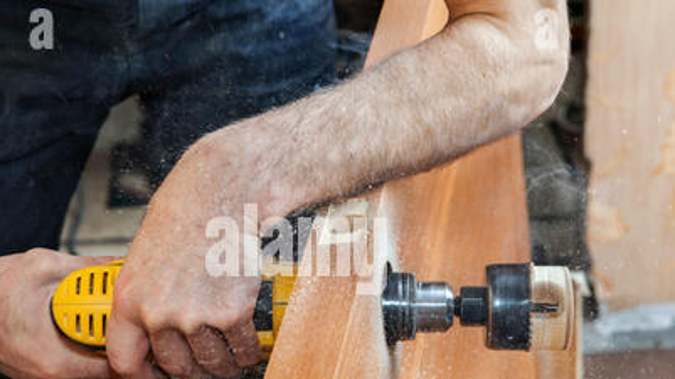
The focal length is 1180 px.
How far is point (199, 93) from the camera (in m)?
1.009
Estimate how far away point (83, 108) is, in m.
1.000
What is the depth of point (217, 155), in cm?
72.7
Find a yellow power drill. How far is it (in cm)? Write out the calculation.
Position in the image: (404, 307)
Edges: (51, 307), (571, 307)
Apparent span = 571 - 51 = 520 px
Physical span ~ 30.7 cm
Distance from the camera = focal length * physical span / apparent span = 1180 * 30.7 / 520 = 69.7 cm
